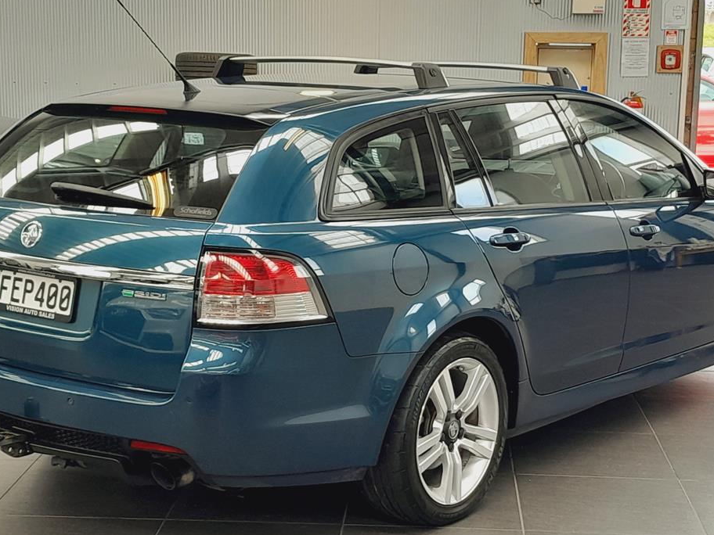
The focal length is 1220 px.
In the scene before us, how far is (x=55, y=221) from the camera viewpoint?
356cm

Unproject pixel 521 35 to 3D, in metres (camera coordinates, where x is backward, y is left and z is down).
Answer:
(-10.28, -1.38, -1.96)

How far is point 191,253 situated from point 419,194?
86 cm

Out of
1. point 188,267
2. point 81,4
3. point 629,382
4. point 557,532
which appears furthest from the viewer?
point 81,4

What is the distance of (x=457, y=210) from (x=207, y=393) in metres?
1.10

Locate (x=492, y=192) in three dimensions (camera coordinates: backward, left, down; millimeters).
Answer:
(-4119, -459, -255)

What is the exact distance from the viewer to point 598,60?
10179 millimetres

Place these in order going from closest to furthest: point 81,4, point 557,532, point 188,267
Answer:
point 188,267 < point 557,532 < point 81,4

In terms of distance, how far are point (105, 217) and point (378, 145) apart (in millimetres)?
884

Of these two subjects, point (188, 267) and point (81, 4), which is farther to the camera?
point (81, 4)

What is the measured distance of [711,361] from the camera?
521cm

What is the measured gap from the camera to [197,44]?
34.4 feet

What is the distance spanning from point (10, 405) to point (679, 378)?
133 inches

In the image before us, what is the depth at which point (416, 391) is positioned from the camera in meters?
3.72

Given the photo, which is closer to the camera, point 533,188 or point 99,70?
point 533,188

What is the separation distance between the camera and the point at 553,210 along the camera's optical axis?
169 inches

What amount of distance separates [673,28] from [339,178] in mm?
7185

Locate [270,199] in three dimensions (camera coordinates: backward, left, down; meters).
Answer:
(-3.46, 0.24, -0.19)

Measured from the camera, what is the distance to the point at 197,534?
3.88 meters

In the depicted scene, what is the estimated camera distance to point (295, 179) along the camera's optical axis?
3531mm

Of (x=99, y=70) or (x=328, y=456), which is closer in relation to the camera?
(x=328, y=456)

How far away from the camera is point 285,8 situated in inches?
408

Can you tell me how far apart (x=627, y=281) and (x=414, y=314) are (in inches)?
47.5
